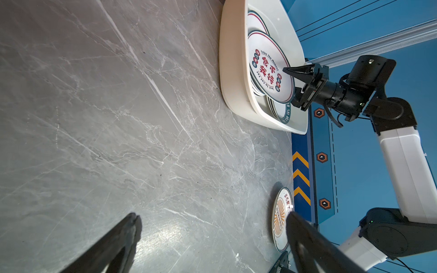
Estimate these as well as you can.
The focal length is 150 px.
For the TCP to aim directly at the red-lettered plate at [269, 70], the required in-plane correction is 6.5 inches right and 1.7 inches up.
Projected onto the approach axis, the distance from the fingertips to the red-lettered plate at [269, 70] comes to 15.5 inches.
